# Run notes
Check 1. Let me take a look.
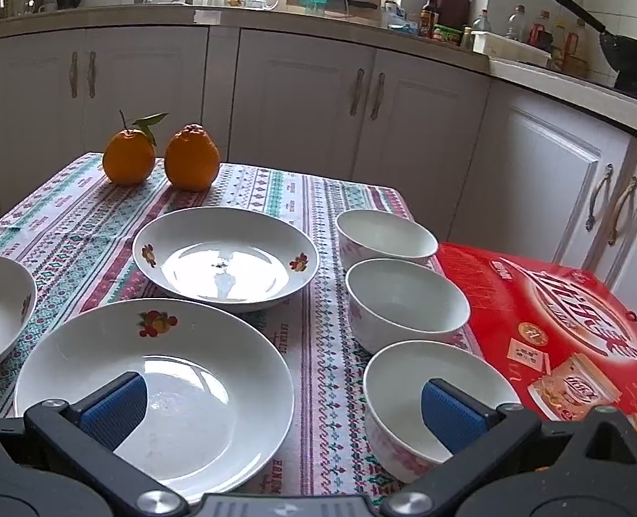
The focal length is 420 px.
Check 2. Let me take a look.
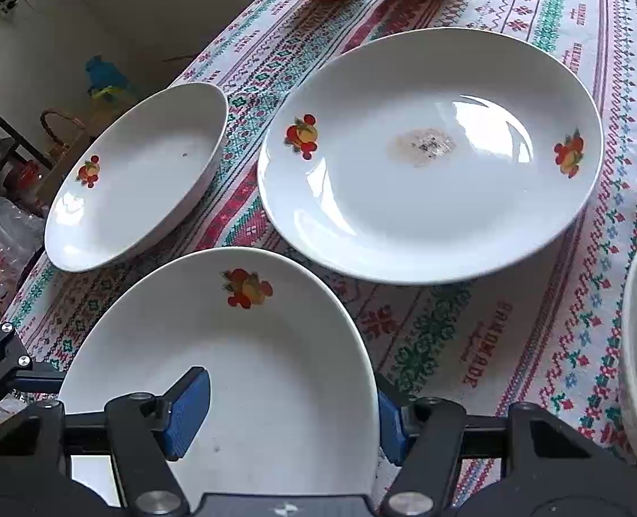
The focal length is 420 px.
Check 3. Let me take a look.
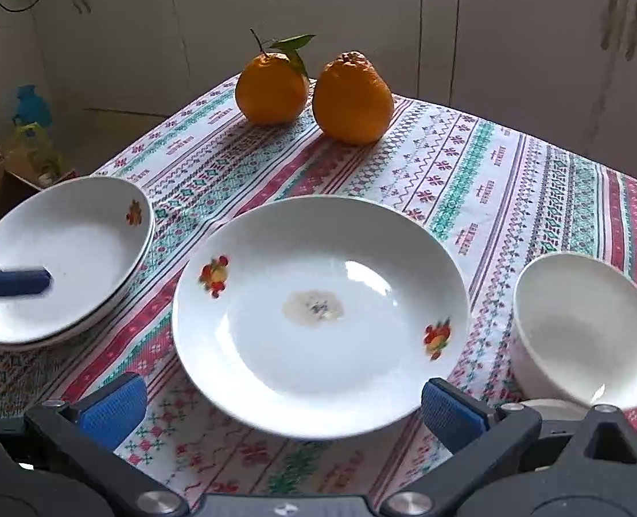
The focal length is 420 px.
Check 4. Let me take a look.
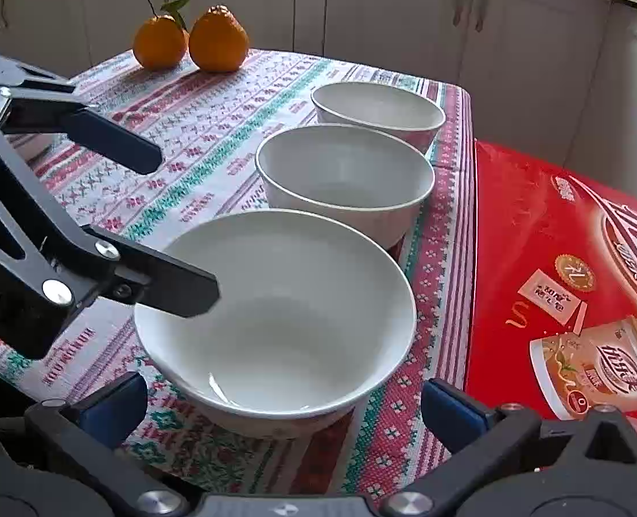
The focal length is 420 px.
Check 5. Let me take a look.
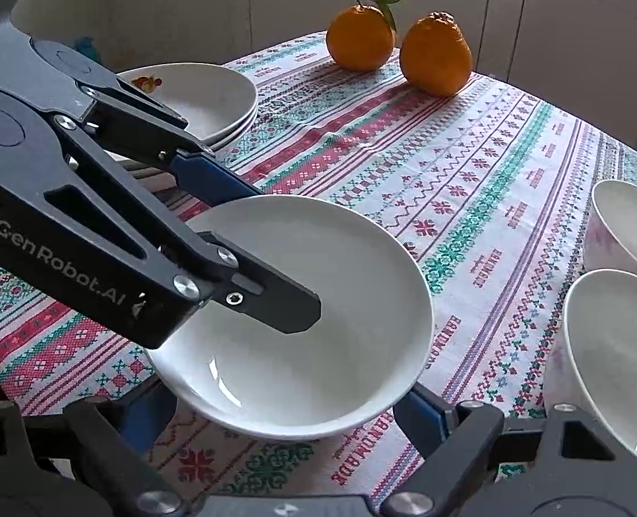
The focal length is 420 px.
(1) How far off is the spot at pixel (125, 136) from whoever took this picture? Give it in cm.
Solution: approximately 15.7 cm
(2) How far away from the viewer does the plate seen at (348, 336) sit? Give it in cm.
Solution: approximately 16.6 cm
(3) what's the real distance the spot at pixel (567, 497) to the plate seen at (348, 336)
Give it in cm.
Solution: approximately 12.0 cm
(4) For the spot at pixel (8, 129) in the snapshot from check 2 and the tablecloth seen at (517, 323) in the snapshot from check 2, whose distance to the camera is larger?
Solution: the spot at pixel (8, 129) in the snapshot from check 2
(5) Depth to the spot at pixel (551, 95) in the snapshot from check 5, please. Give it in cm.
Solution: approximately 89.9 cm
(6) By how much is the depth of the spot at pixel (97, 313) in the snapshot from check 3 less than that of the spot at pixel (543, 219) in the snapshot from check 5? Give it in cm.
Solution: 4.5 cm
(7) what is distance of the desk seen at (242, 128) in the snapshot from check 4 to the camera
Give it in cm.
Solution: approximately 39.9 cm
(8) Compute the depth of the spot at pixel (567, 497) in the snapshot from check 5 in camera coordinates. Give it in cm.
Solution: approximately 5.0 cm
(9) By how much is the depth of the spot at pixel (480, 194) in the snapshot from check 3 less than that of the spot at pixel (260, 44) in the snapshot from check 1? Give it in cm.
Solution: 70.1 cm
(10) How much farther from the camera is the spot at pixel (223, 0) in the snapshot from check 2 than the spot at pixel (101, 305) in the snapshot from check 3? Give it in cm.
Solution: 98.5 cm
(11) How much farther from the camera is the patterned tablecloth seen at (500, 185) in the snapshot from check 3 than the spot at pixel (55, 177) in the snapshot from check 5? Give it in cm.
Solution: 29.6 cm
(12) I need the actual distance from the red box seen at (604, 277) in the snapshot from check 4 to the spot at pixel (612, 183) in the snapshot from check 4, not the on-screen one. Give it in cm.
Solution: approximately 68.6 cm
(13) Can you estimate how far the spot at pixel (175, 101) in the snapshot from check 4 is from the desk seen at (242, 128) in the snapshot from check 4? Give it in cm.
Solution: approximately 11.4 cm
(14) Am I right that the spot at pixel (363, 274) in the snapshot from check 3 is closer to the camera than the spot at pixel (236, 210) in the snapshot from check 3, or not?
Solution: yes
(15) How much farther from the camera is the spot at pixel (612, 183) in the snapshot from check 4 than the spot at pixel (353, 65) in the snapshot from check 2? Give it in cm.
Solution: 53.6 cm
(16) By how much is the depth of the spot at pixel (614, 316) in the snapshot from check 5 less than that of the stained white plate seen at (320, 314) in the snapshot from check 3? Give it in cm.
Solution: 9.5 cm
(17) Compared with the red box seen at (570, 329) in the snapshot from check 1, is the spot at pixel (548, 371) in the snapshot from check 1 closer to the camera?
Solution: yes
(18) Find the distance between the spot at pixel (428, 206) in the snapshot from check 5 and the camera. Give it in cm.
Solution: approximately 29.5 cm
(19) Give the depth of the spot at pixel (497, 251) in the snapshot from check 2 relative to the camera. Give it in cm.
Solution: approximately 17.1 cm
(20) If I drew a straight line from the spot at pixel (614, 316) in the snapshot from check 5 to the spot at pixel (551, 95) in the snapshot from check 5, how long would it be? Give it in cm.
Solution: approximately 93.7 cm
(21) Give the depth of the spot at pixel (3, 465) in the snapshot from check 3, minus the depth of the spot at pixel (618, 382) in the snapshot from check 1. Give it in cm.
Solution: -34.2 cm
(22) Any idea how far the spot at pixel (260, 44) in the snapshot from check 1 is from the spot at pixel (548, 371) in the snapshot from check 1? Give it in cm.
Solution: approximately 105.7 cm
